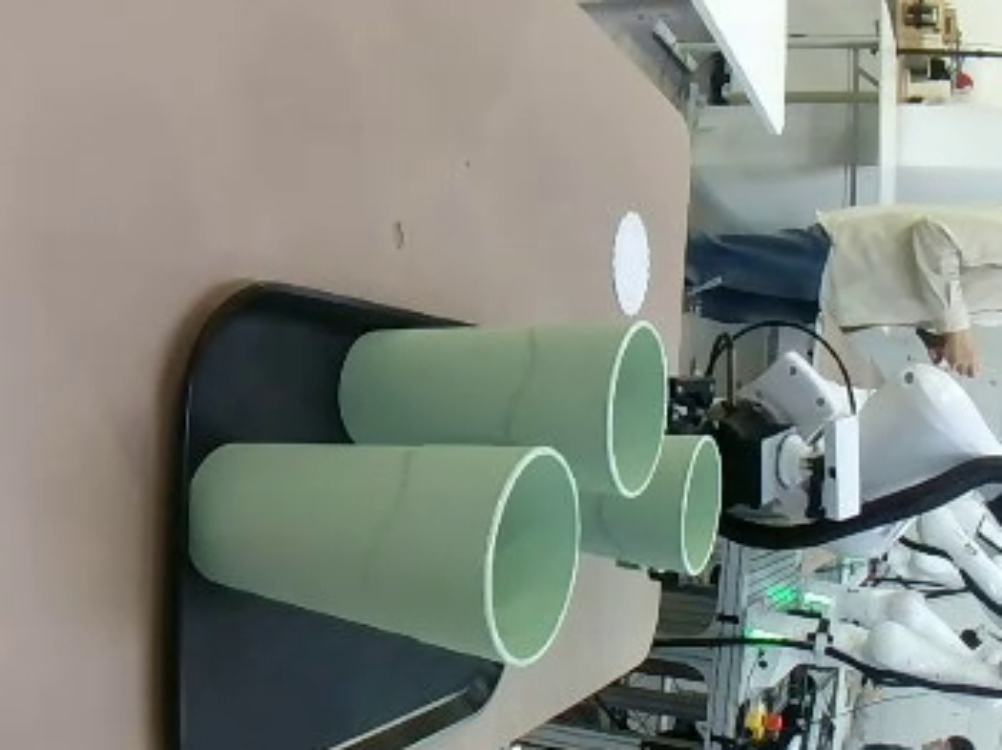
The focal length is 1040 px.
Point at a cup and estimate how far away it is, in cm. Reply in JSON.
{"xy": [433, 542], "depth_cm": 37.4}
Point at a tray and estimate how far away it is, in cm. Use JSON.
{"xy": [287, 699], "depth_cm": 52.3}
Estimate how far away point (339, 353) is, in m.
0.537
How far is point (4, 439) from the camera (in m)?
0.342
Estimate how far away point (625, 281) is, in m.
0.938
